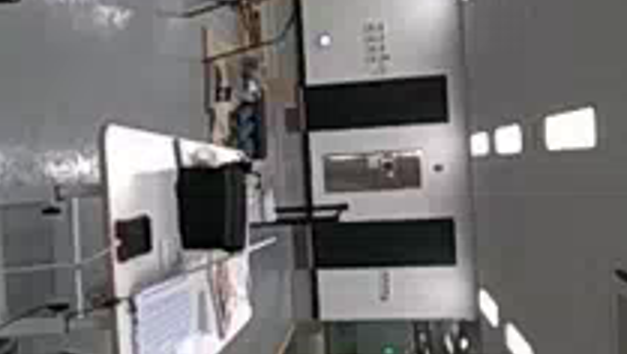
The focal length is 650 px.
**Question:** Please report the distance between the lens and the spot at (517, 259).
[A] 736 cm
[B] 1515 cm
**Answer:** A

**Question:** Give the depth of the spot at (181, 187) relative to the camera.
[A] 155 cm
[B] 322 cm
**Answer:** A

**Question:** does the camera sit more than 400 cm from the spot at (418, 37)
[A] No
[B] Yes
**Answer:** B

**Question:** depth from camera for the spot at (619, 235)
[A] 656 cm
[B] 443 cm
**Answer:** B

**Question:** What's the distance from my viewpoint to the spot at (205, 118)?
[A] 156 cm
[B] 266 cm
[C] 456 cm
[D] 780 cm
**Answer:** C

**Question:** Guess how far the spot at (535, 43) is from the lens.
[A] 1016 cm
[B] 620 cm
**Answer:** B

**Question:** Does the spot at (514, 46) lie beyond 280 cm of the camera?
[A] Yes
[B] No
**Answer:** A

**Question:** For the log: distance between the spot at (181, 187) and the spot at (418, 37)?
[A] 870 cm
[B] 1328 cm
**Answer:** A

